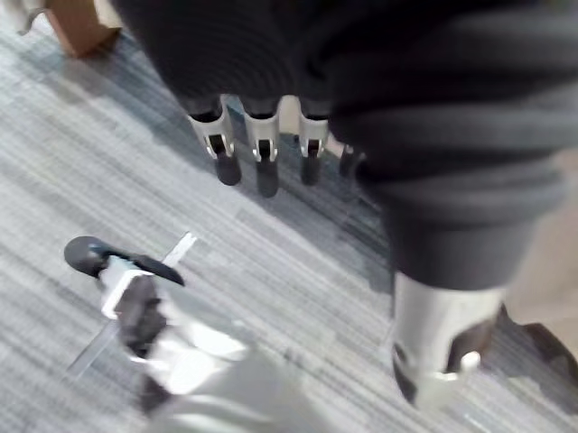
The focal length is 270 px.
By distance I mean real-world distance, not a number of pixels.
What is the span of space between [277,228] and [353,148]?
0.579 meters

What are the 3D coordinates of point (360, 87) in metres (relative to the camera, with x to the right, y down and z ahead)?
(0.012, -0.026, 0.052)

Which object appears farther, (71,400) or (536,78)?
(71,400)

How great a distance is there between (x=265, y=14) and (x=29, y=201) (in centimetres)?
68.7

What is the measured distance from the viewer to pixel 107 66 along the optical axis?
0.633 m

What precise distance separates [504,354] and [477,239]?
2.846 feet

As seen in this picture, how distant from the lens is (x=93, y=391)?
469 mm

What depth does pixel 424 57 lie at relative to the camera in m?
0.044

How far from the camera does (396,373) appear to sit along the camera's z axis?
0.289 feet

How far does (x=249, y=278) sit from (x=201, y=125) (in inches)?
19.33

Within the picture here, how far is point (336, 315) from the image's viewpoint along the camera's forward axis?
2.022 ft

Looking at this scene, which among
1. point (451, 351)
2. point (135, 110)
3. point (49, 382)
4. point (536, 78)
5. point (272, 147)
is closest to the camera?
point (536, 78)

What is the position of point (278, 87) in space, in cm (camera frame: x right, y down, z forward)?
(-0.4, -3.2, 6.5)

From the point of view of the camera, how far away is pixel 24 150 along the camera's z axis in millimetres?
537

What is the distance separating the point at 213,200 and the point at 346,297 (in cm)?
37.7

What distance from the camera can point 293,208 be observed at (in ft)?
2.182

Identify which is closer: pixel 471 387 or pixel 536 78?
pixel 536 78

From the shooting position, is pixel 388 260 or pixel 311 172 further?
pixel 388 260

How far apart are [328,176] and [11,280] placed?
2.233 ft

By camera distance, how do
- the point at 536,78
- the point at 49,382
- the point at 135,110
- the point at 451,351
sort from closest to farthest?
the point at 536,78 → the point at 451,351 → the point at 49,382 → the point at 135,110

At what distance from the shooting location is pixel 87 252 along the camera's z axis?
0.476 m

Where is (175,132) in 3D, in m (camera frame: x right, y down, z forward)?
(-0.283, -0.215, 0.635)

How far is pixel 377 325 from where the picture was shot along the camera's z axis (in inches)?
25.04
